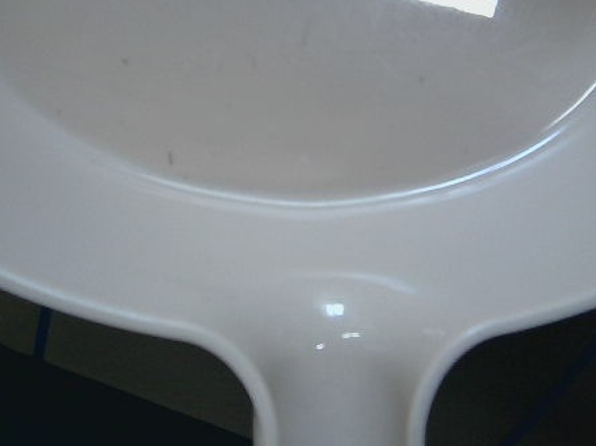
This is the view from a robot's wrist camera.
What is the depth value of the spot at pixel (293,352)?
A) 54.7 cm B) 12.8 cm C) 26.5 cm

B)

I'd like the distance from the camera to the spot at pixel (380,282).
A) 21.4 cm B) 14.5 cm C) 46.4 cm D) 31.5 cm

B)

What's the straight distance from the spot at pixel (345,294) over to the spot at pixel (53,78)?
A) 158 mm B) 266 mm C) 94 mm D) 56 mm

C)

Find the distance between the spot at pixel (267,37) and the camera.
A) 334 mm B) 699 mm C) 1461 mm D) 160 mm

D)

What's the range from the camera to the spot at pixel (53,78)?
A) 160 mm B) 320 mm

A)

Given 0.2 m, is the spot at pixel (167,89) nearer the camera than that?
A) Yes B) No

A)

